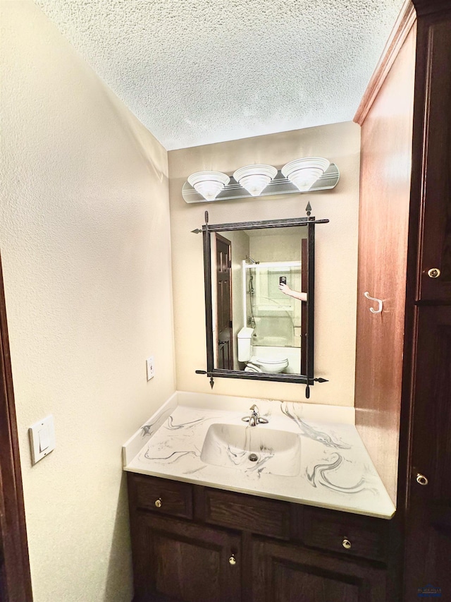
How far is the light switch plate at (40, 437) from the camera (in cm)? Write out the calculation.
Endpoints: (51, 415), (32, 466)
Real size ≈ 16.0 cm
Size in the image = √((51 − 32)² + (466 − 415)²) = 54 px
Focal length ≈ 260 px
Depth = focal length × real size / size in the image = 260 × 16.0 / 54 = 77.0 cm
